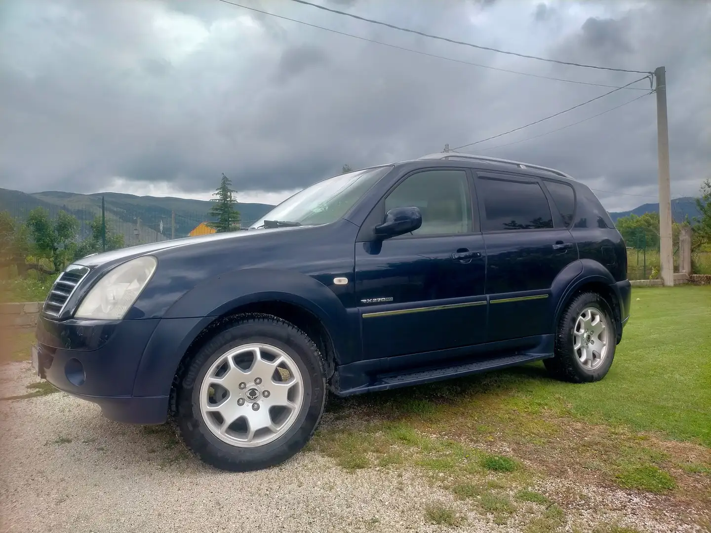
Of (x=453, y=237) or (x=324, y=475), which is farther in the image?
(x=453, y=237)

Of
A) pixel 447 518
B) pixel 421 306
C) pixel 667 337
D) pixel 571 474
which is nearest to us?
pixel 447 518

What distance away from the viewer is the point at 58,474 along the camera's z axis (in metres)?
2.67

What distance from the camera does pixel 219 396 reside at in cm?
272

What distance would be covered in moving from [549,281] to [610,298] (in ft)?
3.11

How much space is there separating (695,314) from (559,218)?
5962mm

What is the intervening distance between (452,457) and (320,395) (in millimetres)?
833

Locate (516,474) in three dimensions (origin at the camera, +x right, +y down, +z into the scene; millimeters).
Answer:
(852, 1098, 2613)

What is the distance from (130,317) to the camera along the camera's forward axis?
8.25 ft

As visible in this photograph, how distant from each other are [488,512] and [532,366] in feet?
9.62

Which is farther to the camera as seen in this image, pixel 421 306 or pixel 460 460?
pixel 421 306

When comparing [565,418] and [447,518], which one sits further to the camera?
[565,418]

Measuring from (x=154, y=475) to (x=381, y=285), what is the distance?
1683 millimetres

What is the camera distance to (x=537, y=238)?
405cm

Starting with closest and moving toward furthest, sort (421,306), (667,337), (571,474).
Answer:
(571,474)
(421,306)
(667,337)

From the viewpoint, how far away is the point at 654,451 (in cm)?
287

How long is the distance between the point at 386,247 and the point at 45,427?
103 inches

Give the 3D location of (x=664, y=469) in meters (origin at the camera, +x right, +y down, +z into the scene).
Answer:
(1.66, 1.09, 2.66)

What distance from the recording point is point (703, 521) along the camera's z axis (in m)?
2.20

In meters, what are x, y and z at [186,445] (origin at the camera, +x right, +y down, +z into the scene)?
(-0.89, 0.94, 2.60)

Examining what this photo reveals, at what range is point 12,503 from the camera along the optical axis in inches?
92.5

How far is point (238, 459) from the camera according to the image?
2650 millimetres

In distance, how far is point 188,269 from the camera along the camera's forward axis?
2.67 metres
